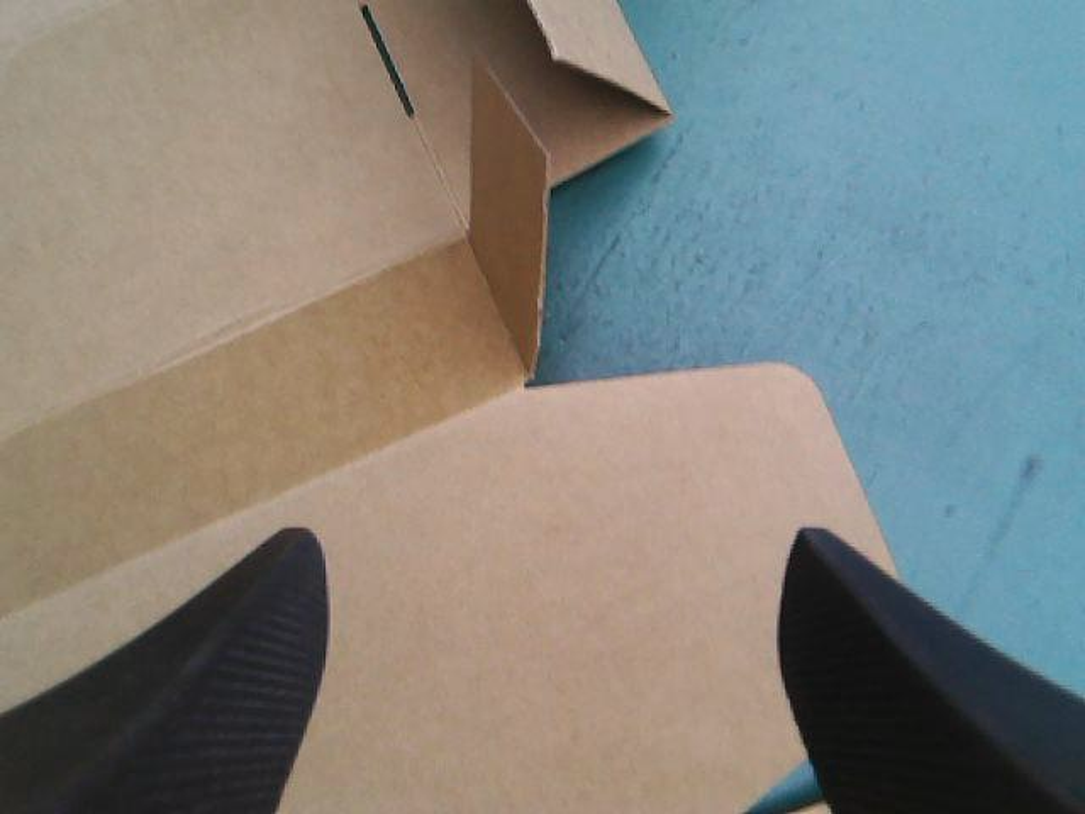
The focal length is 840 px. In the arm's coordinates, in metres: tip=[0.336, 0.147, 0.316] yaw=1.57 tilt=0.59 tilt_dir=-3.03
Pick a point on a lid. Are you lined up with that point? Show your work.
Lid: pixel (560, 509)
Where the gripper would land: (579, 570)
Error right in the picture ≈ -0.008 m
Error up in the picture ≈ 0.025 m
Picture right, in the arm's axes = (cos(yaw), sin(yaw)) = (cos(1.57), sin(1.57)) = (0.001, 1.000)
Picture up, in the arm's axes = (-sin(yaw), cos(yaw)) = (-1.000, 0.001)
Move = error right * picture right + error up * picture up = -0.008 * (0.001, 1.000) + 0.025 * (-1.000, 0.001) = (-0.025, -0.008) m
New position = tip + move = (0.336, 0.147) + (-0.025, -0.008) = (0.311, 0.139) m
Distance to move = sqrt((-0.025)^2 + (-0.008)^2) = 0.026 m
Lined up (within 0.02 m)? 0.026 >= 0.02, so no
